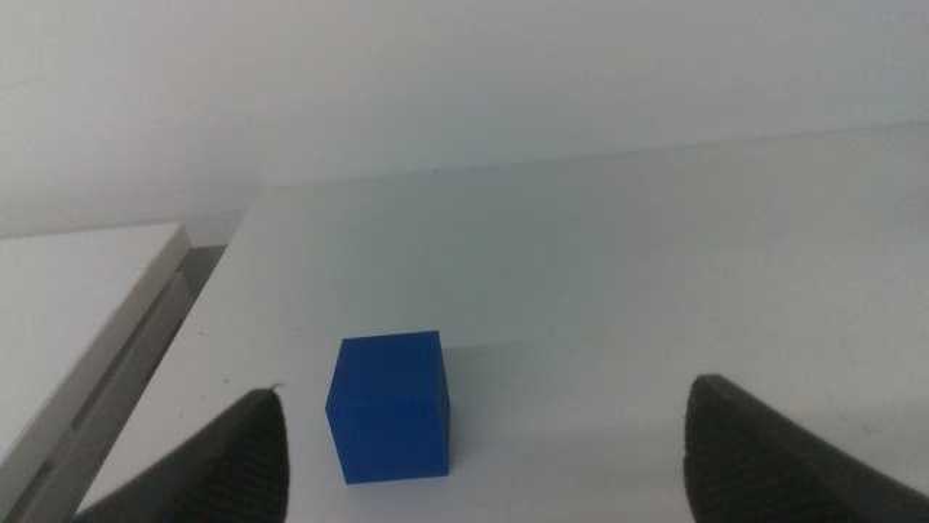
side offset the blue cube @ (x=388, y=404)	Left by 3.7 centimetres
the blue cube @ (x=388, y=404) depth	28.8 centimetres
